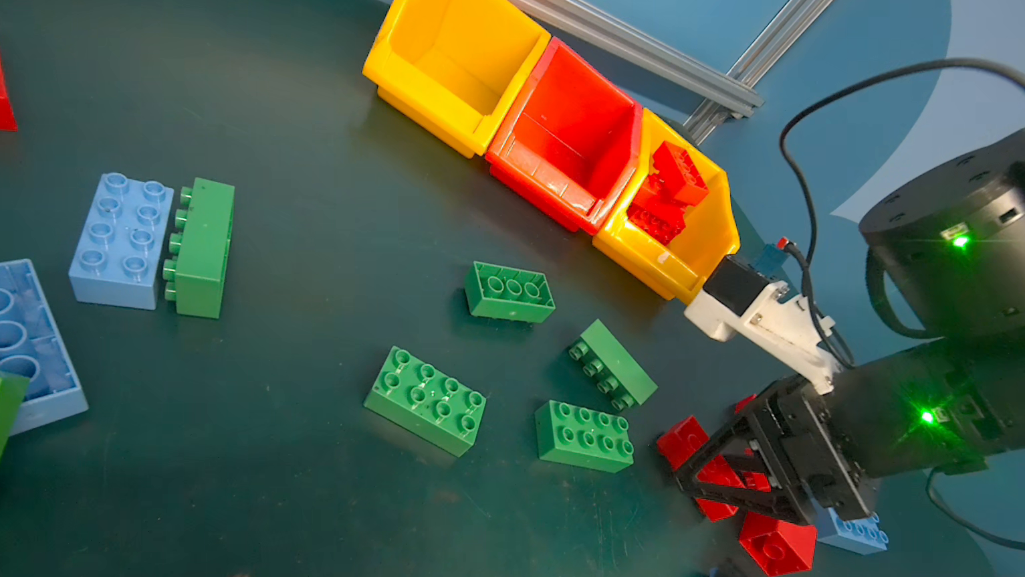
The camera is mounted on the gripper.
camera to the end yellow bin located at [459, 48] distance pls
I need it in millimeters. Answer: Approximately 486 millimetres.
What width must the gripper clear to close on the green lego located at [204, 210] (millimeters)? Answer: Approximately 28 millimetres.
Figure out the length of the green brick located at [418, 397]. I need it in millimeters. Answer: Approximately 63 millimetres.
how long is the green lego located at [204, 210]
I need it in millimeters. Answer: Approximately 67 millimetres.
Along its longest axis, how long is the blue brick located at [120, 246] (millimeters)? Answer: Approximately 62 millimetres.
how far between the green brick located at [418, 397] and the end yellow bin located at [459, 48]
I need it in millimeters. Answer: Approximately 398 millimetres.
